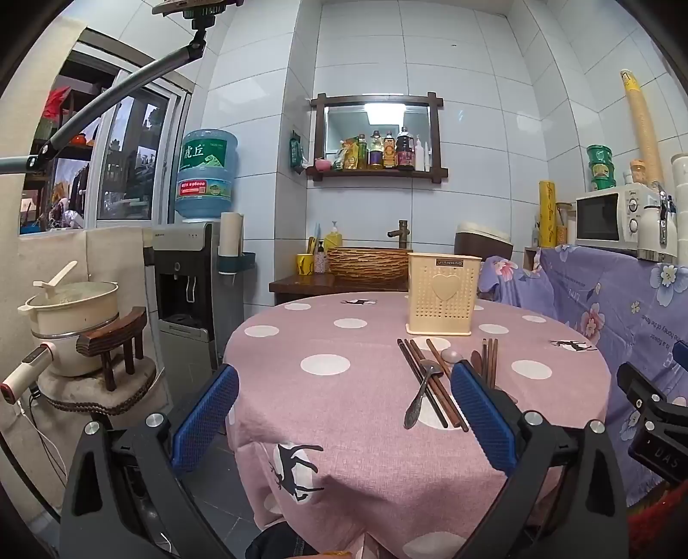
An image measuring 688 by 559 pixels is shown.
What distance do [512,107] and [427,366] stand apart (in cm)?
172.3

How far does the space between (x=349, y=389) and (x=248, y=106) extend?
133.1cm

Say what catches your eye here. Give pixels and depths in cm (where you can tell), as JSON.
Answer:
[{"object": "water dispenser", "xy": [185, 275]}, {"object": "wooden sink stand", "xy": [308, 284], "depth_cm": 106.5}, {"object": "cream perforated utensil holder", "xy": [443, 293], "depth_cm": 47.1}, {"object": "stool", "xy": [96, 389]}, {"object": "pink dotted tablecloth", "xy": [344, 400], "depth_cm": 28.0}]

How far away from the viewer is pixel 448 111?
3.927 feet

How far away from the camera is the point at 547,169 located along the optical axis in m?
1.131

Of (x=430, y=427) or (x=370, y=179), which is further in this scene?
(x=370, y=179)

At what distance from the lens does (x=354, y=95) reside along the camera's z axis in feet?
4.199

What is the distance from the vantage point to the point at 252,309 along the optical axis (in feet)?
3.862

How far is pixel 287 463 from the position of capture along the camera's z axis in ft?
0.669

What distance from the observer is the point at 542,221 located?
1.046 metres

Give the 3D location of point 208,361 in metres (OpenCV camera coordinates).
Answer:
(-0.549, 0.292, 0.934)

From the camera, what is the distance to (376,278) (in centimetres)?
103.6

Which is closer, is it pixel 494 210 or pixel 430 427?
pixel 430 427

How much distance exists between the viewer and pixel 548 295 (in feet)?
2.814

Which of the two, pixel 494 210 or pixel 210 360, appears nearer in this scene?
pixel 210 360

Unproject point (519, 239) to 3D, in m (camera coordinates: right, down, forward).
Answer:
(1.004, -0.285, 1.257)

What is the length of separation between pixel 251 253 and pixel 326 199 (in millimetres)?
600

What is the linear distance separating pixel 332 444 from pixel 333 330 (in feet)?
1.061
